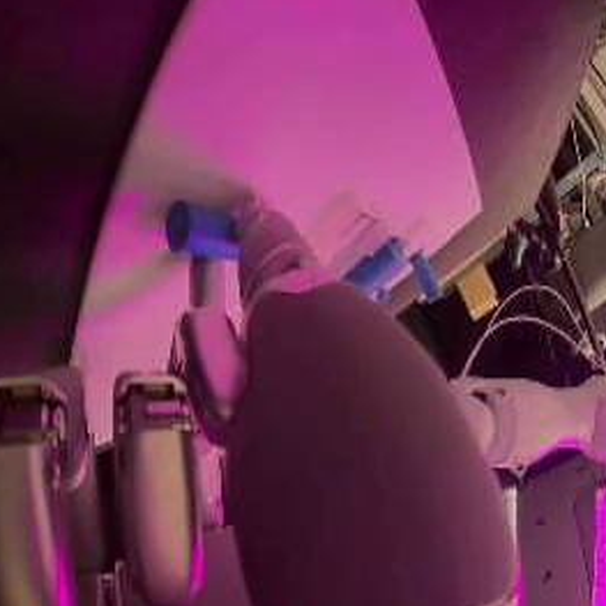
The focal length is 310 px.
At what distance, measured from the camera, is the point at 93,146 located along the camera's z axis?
0.069 meters

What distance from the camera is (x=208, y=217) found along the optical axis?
0.108m

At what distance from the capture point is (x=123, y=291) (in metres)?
0.116

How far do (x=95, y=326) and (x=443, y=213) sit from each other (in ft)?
0.919

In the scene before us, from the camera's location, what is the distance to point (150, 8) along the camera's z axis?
5.3 cm

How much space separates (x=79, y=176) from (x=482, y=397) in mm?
482

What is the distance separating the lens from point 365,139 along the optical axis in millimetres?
130

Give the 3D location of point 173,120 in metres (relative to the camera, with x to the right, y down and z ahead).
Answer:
(-0.034, -0.041, 0.076)

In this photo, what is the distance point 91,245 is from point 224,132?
0.056m

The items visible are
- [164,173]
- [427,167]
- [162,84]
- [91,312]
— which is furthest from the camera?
[427,167]

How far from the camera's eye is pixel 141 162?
7.9 centimetres

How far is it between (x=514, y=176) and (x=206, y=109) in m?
0.385

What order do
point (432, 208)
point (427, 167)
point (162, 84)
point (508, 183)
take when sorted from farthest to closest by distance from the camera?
point (508, 183), point (432, 208), point (427, 167), point (162, 84)

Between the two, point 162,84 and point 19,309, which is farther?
point 19,309

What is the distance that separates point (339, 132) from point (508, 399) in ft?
1.413

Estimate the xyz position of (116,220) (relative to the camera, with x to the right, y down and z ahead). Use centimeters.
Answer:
(-5.9, -2.3, 8.8)

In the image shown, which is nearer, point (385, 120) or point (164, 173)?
point (164, 173)

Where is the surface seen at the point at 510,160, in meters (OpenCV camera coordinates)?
(0.210, -0.119, 0.269)

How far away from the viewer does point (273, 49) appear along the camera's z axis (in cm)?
7.6

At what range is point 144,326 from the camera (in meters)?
0.146

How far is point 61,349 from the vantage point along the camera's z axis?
12.0cm

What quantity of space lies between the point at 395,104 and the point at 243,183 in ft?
0.229

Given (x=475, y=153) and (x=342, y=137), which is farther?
(x=475, y=153)
